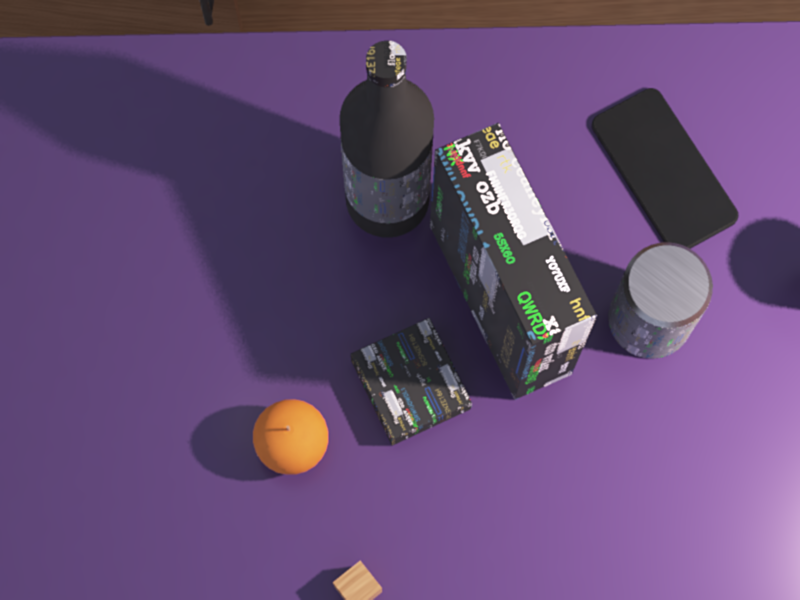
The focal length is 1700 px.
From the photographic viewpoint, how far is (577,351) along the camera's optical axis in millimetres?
1404

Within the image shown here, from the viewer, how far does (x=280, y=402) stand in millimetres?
1435

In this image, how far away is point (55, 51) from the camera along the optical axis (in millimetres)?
1574

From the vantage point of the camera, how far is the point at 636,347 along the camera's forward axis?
1.468 m

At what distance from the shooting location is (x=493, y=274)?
1329mm

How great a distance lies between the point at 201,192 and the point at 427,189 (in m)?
0.214

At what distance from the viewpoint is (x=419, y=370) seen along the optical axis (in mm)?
1461

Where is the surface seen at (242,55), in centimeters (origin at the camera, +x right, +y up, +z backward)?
(-14.6, 22.7, -157.3)

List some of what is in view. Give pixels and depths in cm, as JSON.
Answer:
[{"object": "box", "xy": [508, 261], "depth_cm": 131.8}, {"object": "cube", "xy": [357, 584], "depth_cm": 140.9}]

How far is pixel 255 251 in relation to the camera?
1.520m

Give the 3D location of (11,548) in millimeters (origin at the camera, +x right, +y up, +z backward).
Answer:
(-331, -212, -1445)

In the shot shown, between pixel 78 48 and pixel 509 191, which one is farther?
pixel 78 48

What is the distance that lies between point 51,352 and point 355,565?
1.087ft

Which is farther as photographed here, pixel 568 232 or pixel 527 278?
pixel 568 232

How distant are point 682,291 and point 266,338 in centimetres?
36.7

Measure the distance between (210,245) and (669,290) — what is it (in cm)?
41.3

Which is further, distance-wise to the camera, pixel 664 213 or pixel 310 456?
pixel 664 213

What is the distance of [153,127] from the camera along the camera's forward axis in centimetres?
155.3
